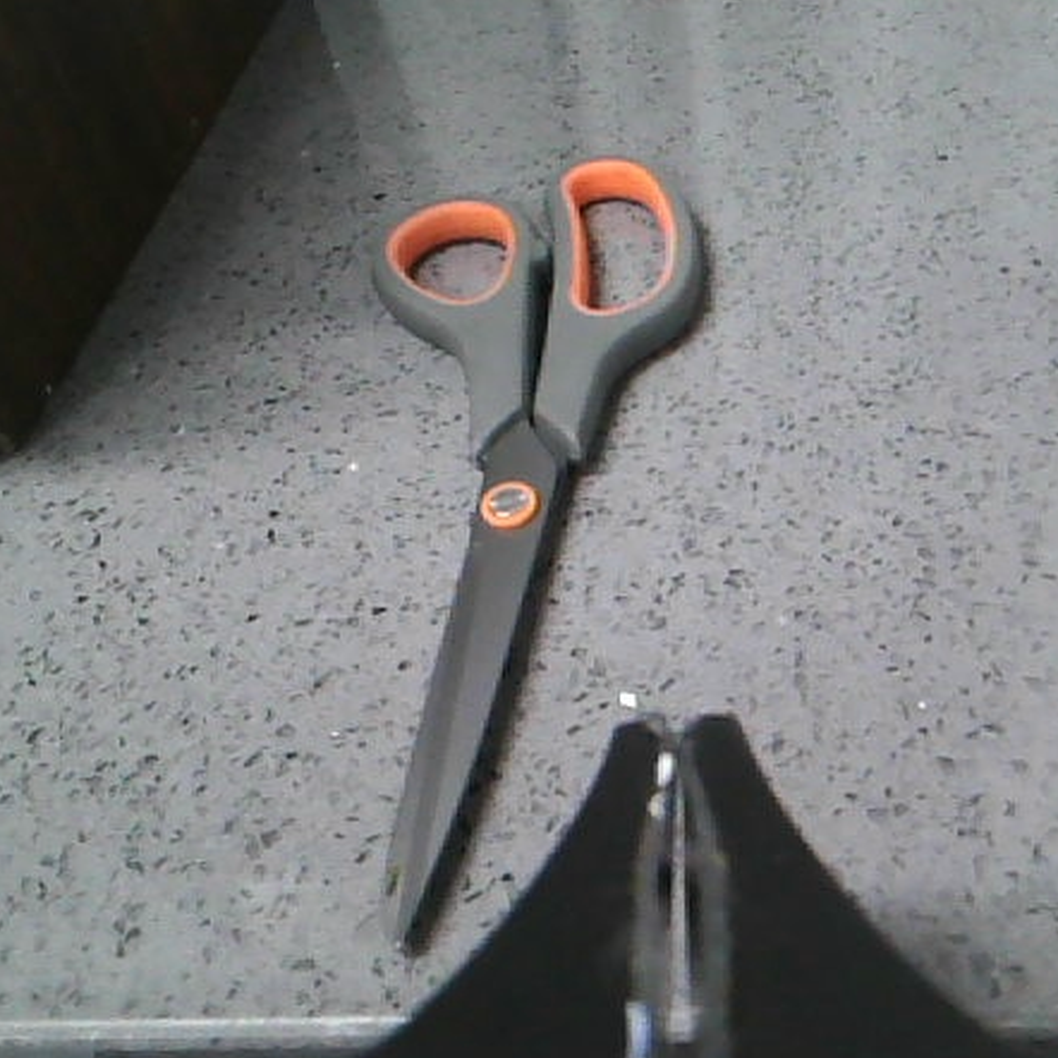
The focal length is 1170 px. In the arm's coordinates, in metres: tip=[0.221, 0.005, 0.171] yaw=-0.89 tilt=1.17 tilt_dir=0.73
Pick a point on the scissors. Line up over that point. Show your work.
Scissors: at (546, 355)
Where the gripper would land: (738, 1044)
Offset right in the picture: about -0.031 m
Offset up in the picture: about 0.138 m
Picture right, in the arm's axes = (cos(yaw), sin(yaw)) = (cos(-0.89), sin(-0.89)) = (0.629, -0.777)
Picture up, in the arm's axes = (-sin(yaw), cos(yaw)) = (0.777, 0.629)
Move = offset right * picture right + offset up * picture up = -0.031 * (0.629, -0.777) + 0.138 * (0.777, 0.629) = (0.088, 0.111) m
Target = tip + move = (0.221, 0.005) + (0.088, 0.111) = (0.309, 0.116) m
Length of the move = sqrt(0.088^2 + 0.111^2) = 0.142 m
Lined up before the move (within 0.02 m)? 0.142 >= 0.02, so no
